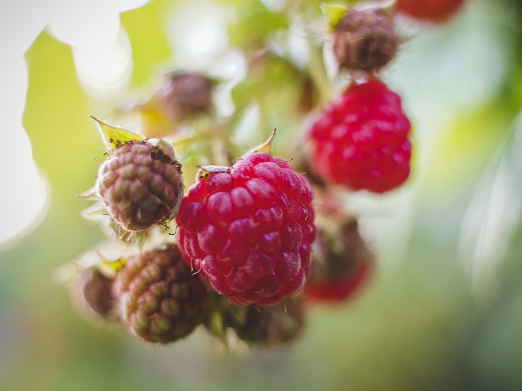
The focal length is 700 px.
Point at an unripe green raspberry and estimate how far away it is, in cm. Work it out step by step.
Location: (160, 296)
Endpoints: (131, 259), (189, 332)
Apparent span = √((189 - 131)² + (332 - 259)²) = 93 px
Actual span ≈ 1.4 cm
Distance from the camera = focal length × actual span / apparent span = 700 × 1.4 / 93 = 10.5 cm
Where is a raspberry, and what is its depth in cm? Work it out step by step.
Location: (250, 229)
Endpoints: (236, 161), (264, 304)
Apparent span = √((264 - 236)² + (304 - 161)²) = 146 px
Actual span ≈ 1.9 cm
Distance from the camera = focal length × actual span / apparent span = 700 × 1.9 / 146 = 9.1 cm
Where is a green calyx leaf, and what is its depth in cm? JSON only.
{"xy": [117, 133], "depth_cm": 10.1}
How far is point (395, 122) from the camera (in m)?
0.115
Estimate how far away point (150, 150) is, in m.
0.093
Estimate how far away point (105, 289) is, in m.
0.113
